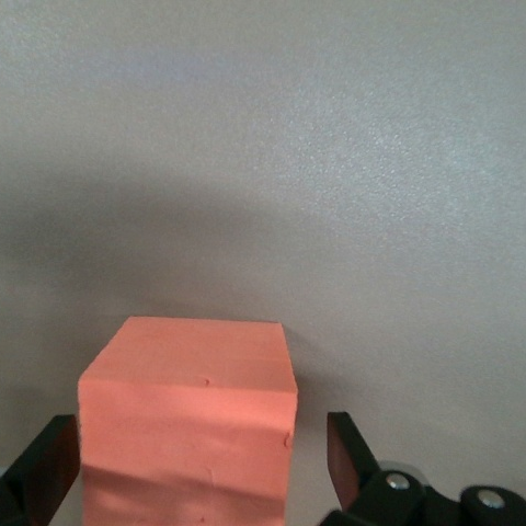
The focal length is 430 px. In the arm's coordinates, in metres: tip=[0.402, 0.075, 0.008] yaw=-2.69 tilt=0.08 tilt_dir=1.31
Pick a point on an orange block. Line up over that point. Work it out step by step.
Orange block: pixel (191, 423)
Spot straight below the gripper: (203, 419)
Error right in the picture ≈ 0.002 m
Error up in the picture ≈ 0.025 m
Picture right, in the arm's axes = (cos(yaw), sin(yaw)) = (cos(-2.69), sin(-2.69)) = (-0.900, -0.436)
Picture up, in the arm's axes = (-sin(yaw), cos(yaw)) = (0.436, -0.900)
Move = error right × picture right + error up × picture up = 0.002 × (-0.900, -0.436) + 0.025 × (0.436, -0.900) = (0.009, -0.023) m
Goal = tip + move = (0.402, 0.075) + (0.009, -0.023) = (0.411, 0.052) m
Length of the move = √(0.009² + (-0.023)²) = 0.025 m
Lined up before the move (within 0.02 m)? 0.025 ≥ 0.02, so no
